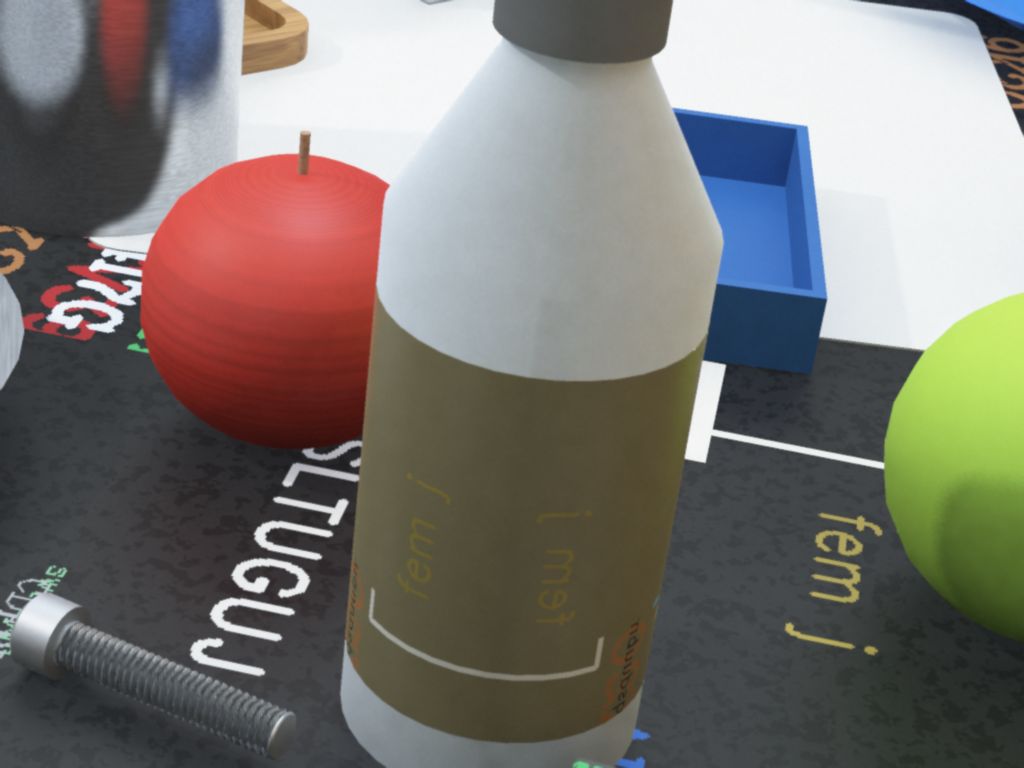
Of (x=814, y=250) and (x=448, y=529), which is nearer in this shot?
(x=448, y=529)

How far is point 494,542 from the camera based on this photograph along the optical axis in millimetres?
363

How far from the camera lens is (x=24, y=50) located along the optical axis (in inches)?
21.61

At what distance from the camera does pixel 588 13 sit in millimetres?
329

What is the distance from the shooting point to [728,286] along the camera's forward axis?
543 mm

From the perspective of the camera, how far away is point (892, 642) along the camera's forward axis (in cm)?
45.3

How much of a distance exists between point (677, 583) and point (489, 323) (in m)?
0.139

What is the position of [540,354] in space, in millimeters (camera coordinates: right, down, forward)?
(5, -5, 343)

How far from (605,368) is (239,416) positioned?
0.143 meters

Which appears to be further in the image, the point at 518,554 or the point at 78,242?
the point at 78,242

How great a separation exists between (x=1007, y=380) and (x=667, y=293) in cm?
11.1

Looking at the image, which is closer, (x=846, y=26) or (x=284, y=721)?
(x=284, y=721)

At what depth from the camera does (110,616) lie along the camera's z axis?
429mm

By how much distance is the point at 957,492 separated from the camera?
0.426 m

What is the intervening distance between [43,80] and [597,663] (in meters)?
0.260

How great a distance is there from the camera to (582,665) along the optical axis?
0.381 meters

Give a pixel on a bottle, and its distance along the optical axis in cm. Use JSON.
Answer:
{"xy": [529, 401], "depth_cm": 34.7}

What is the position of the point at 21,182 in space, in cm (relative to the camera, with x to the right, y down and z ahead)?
(-13.7, -5.6, 56.9)
